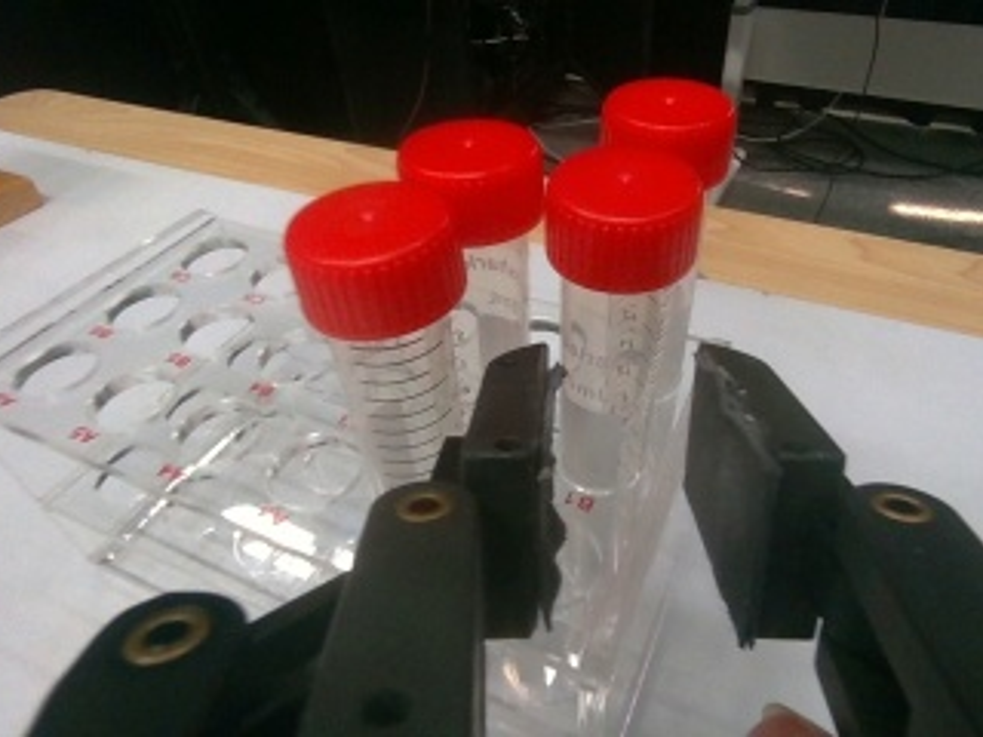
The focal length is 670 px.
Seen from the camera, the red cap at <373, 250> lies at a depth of 3.0 in.
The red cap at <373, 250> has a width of 0.8 in.
